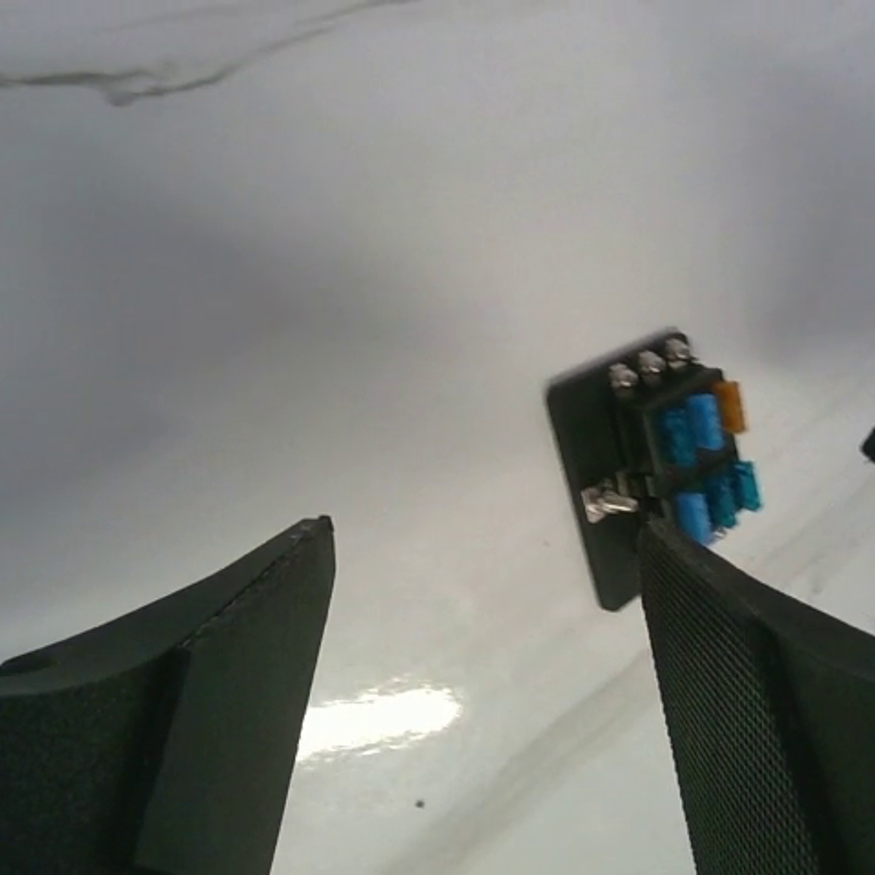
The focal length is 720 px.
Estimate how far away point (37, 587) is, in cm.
16.0
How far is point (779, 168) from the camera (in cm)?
30.3
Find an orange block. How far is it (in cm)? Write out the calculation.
Position in the image: (726, 391)
Edge pixels: (724, 381), (735, 433)
Size in pixels = √((735 - 724)² + (433 - 381)²) = 53 px
Physical size ≈ 2.0 cm
Depth = focal length · physical size / size in pixels = 720 · 2.0 / 53 = 27.2 cm
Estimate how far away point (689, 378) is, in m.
0.259
